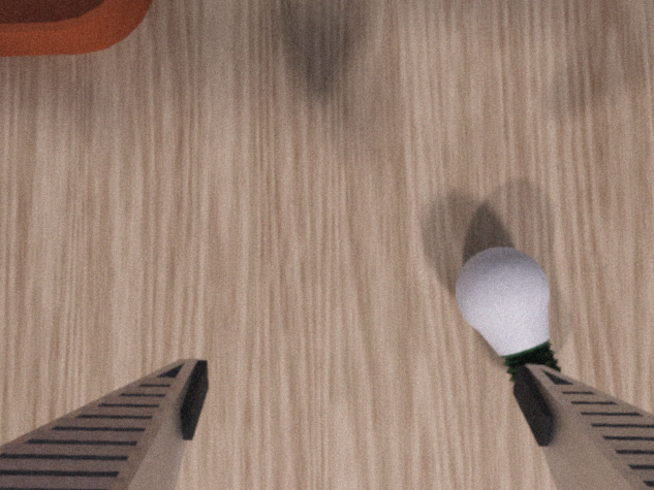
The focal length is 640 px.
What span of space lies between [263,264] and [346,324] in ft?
0.119

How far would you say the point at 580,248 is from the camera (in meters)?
0.224

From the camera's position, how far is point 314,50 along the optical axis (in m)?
0.235

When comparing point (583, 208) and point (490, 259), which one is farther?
point (583, 208)

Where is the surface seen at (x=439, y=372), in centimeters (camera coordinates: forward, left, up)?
(22.2, -3.9, -4.4)

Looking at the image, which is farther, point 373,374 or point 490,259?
point 373,374

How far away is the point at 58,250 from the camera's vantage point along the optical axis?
23.2 centimetres

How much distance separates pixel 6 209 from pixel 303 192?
0.110 metres

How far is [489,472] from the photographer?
219mm

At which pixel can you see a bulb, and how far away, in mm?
(508,305), 195 mm

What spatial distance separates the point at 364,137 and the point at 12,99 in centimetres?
13.2

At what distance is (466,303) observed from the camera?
7.99 inches

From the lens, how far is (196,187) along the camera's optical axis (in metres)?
0.232

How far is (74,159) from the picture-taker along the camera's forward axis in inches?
9.26

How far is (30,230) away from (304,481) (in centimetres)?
13.4

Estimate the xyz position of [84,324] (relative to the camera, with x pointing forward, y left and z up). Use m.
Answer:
(0.230, 0.087, -0.029)

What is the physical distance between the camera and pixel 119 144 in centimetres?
23.5
